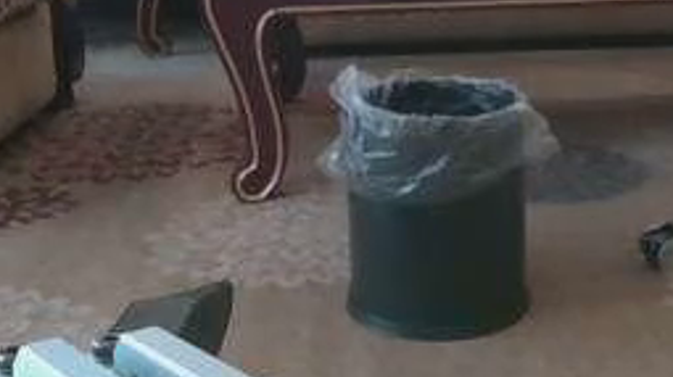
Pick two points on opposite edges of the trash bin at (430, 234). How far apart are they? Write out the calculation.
Physical size: about 34.2 cm
Edges: (420, 339), (447, 76)
Size in pixels = sqrt((447 - 420)^2 + (339 - 76)^2) = 264 px
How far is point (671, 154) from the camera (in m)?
1.909
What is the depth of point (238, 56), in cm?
164.9
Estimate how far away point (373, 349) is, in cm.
117.9
